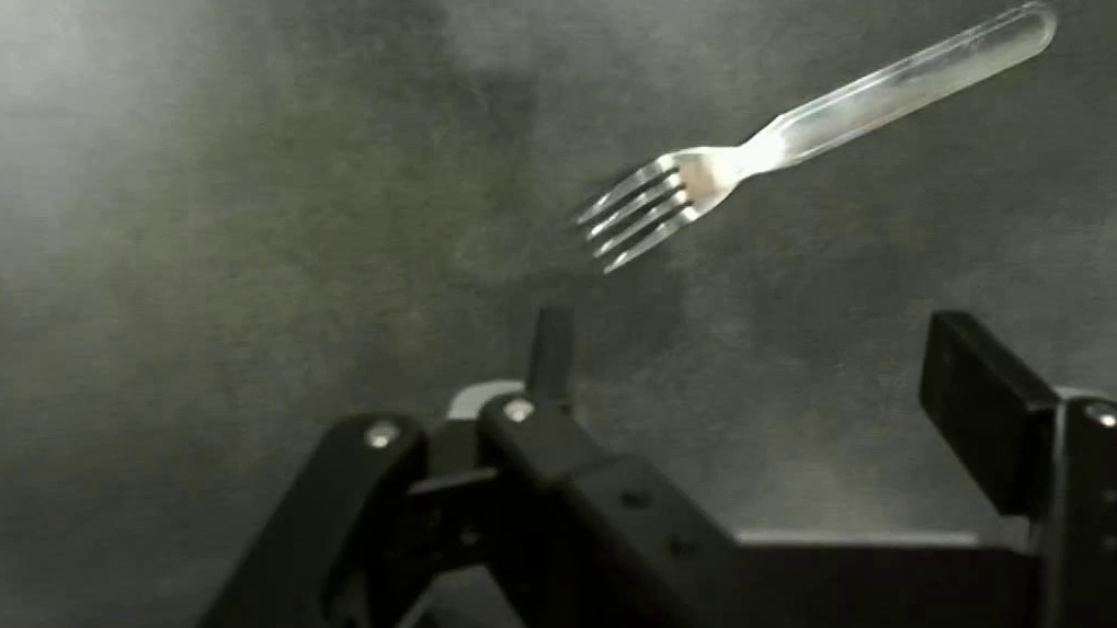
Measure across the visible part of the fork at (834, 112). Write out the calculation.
Actual size ~ 17.5 cm
Edges: (584, 240), (1047, 4)
Apparent size = sqrt((1047 - 584)**2 + (240 - 4)**2) = 520 px
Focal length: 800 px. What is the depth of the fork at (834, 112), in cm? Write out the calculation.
Depth = focal length * actual size / apparent size = 800 * 17.5 / 520 = 26.9 cm
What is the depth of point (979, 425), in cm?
14.5
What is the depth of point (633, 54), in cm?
25.0
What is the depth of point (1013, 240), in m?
0.30
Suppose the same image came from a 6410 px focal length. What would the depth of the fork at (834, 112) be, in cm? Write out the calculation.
Depth = focal length * actual size / apparent size = 6410 * 17.5 / 520 = 215.7 cm
